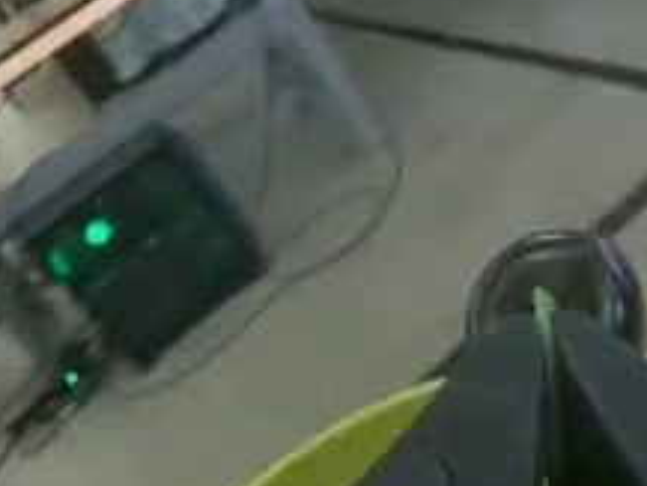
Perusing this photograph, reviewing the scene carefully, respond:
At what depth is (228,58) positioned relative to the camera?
315.3 centimetres

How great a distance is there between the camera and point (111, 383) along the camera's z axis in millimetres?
2936

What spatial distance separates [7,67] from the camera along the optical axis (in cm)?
262.7

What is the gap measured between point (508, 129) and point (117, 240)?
1.139m

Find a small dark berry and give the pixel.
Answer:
(556,281)

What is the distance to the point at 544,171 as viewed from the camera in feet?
8.105

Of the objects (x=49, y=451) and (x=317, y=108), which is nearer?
(x=49, y=451)

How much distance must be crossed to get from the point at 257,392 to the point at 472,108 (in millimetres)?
1135

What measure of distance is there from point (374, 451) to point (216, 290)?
270.7 centimetres

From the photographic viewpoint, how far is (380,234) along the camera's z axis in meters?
2.709

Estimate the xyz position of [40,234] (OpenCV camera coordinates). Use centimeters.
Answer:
(-74.2, -2.9, 271.5)

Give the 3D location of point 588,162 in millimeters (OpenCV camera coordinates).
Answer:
(676, -204, 2385)

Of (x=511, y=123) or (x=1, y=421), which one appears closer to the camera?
(x=511, y=123)

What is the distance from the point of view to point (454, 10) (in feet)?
12.407

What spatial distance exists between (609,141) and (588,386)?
8.018ft

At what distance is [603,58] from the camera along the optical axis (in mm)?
2768

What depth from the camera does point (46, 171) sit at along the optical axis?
286.5 cm

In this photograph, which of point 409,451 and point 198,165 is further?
point 198,165
